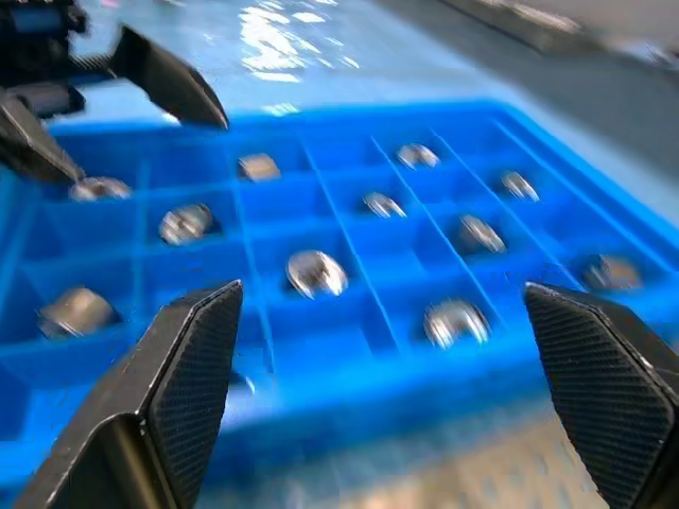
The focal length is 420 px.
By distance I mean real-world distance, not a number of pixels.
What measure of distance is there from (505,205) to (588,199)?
0.051 m

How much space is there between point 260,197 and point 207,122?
2.32 inches

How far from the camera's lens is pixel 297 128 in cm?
26.7

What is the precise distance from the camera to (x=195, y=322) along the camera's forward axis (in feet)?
0.244

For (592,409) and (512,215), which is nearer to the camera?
(592,409)

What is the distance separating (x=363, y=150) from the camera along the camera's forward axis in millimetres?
287

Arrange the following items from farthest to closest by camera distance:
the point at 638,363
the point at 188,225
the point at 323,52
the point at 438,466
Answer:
1. the point at 323,52
2. the point at 188,225
3. the point at 438,466
4. the point at 638,363

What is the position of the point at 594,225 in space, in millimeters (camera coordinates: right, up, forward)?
(152, 18, 235)

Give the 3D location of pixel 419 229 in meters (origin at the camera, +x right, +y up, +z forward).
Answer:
(0.050, 0.015, 0.233)

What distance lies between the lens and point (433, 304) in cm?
20.3

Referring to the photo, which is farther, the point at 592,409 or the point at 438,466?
the point at 438,466

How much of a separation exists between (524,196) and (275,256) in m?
0.160

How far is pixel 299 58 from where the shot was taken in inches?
20.18

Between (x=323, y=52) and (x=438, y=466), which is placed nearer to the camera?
(x=438, y=466)

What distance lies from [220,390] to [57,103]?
16.9 cm

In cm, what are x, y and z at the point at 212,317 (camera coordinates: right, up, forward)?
(-2.3, -1.2, 8.2)

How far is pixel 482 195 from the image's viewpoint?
258 mm

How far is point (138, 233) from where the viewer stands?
20.8 centimetres

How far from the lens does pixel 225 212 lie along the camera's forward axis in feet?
0.771

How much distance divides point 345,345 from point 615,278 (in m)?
0.138

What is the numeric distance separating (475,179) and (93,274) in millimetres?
222

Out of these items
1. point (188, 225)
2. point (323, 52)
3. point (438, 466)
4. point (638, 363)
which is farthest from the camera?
point (323, 52)

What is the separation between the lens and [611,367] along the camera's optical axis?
71 millimetres
